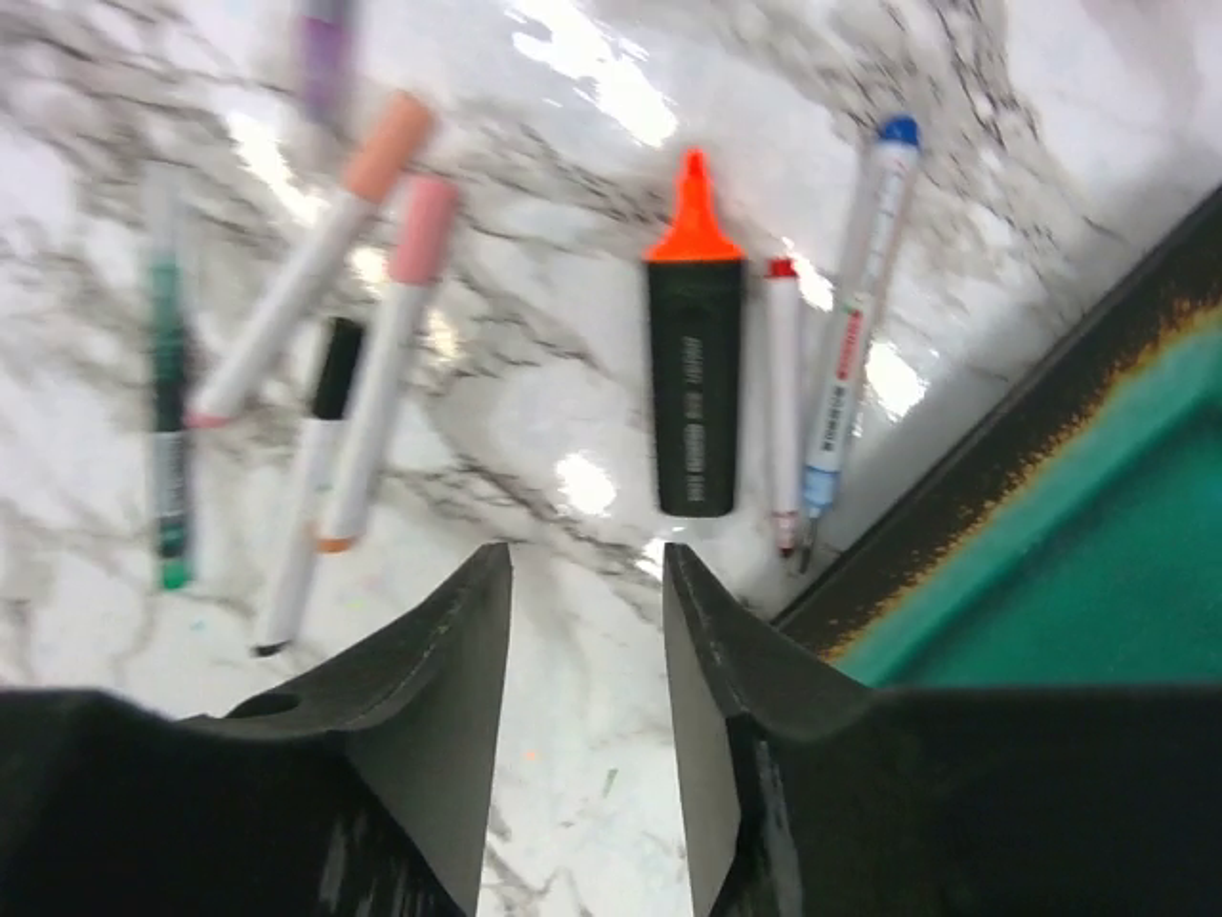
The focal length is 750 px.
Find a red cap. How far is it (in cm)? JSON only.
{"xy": [417, 256], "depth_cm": 21.7}
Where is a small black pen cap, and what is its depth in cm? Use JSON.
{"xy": [340, 358], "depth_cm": 22.8}
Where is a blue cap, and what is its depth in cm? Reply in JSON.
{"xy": [902, 128], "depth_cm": 18.6}
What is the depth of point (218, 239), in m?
0.229
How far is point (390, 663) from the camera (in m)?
0.088
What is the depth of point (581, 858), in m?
0.275
